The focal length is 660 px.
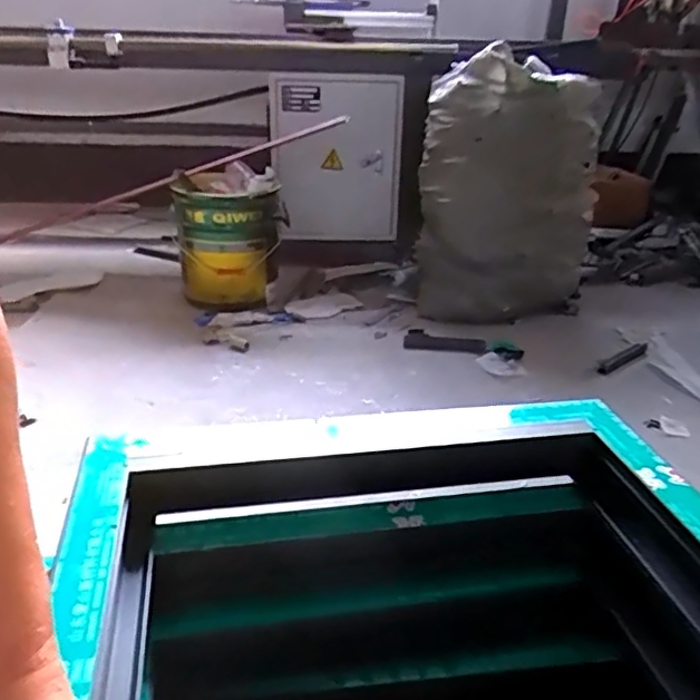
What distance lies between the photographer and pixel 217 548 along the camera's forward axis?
66.5 centimetres

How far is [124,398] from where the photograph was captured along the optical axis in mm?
1400

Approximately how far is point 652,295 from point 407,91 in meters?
0.976

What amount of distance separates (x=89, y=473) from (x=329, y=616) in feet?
0.893

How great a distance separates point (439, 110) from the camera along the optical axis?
1.735m

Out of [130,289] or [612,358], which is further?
[130,289]

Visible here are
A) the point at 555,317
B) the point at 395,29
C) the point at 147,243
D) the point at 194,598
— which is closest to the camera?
the point at 194,598

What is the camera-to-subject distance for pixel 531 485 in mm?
740

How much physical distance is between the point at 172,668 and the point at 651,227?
2.060 meters

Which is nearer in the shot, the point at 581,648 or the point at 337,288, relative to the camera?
the point at 581,648

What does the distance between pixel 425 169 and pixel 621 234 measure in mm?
858

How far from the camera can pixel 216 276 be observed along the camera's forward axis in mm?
1835

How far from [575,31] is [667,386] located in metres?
1.409

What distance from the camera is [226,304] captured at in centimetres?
187.4

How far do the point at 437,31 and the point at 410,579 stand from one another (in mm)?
1817

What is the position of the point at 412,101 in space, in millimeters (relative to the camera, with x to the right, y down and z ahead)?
(191, -752, 2011)

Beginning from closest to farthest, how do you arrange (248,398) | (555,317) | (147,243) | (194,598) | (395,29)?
(194,598) → (248,398) → (555,317) → (395,29) → (147,243)

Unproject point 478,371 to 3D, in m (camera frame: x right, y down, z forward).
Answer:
(0.301, 0.051, 1.551)

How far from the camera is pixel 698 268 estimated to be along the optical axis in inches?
87.29

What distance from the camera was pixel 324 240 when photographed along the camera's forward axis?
7.247 ft

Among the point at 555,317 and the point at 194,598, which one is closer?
the point at 194,598

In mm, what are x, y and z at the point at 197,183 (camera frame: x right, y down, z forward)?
(-430, -471, 1873)

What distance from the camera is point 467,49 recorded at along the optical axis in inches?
68.89
